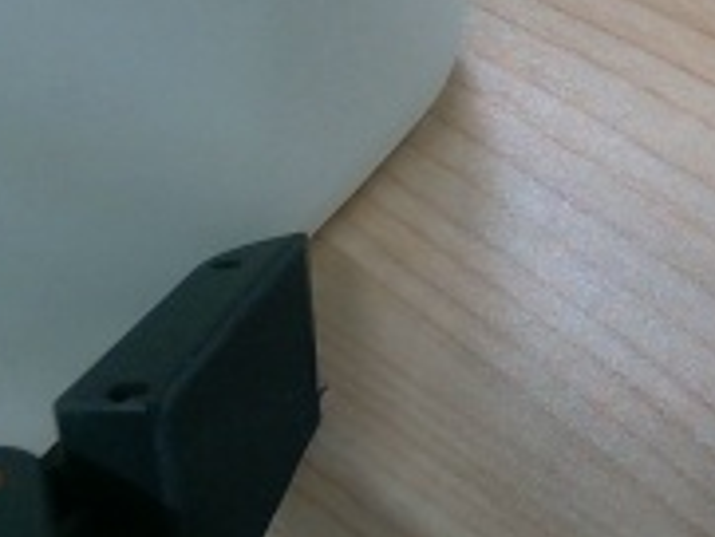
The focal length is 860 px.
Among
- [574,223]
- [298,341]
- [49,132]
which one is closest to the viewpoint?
[49,132]

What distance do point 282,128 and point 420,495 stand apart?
1.78 inches

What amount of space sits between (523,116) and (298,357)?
0.183 ft

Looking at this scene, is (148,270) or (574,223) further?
(574,223)

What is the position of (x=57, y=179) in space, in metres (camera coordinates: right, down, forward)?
(-0.022, -0.007, 0.072)

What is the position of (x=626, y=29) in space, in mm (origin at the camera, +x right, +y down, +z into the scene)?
(42, -38, 129)

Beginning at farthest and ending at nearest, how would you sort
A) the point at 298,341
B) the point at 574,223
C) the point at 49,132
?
the point at 574,223, the point at 298,341, the point at 49,132

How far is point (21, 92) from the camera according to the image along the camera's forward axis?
0.065m

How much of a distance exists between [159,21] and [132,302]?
0.028m

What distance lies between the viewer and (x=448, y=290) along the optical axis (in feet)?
0.372

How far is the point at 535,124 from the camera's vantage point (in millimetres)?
123

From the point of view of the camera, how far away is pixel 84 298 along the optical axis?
0.267ft

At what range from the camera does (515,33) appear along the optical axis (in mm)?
132

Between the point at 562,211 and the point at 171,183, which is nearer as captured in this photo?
the point at 171,183

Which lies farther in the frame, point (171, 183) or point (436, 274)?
point (436, 274)

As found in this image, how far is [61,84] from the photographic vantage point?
6.7 centimetres

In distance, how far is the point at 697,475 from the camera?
96 millimetres

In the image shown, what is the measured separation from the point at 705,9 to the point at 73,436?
0.362 feet

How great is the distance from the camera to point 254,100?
0.271 feet

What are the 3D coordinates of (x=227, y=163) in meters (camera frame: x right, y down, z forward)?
(-0.012, -0.010, 0.085)

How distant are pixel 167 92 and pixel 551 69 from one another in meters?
0.071

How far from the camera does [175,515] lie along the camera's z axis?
0.066 meters
